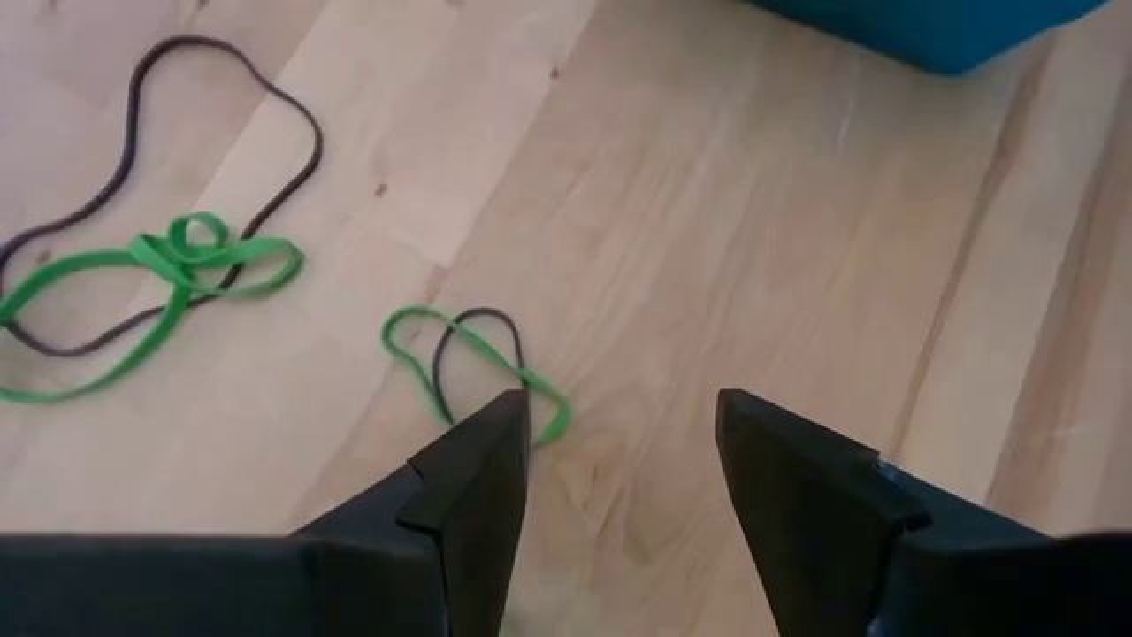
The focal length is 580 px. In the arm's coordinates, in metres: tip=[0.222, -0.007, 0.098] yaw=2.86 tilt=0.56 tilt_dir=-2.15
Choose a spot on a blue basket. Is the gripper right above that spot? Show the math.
Blue basket: pixel (941, 34)
Spot straight below the gripper: (549, 426)
Offset right in the picture ≈ 0.158 m
Offset up in the picture ≈ 0.157 m
Picture right, in the arm's axes = (cos(yaw), sin(yaw)) = (cos(2.86), sin(2.86)) = (-0.961, 0.278)
Picture up, in the arm's axes = (-sin(yaw), cos(yaw)) = (-0.278, -0.961)
Move = offset right * picture right + offset up * picture up = 0.158 * (-0.961, 0.278) + 0.157 * (-0.278, -0.961) = (-0.195, -0.107) m
Target = tip + move = (0.222, -0.007) + (-0.195, -0.107) = (0.027, -0.114) m
Length of the move = sqrt((-0.195)^2 + (-0.107)^2) = 0.222 m
Lined up (within 0.02 m)? 0.222 >= 0.02, so no
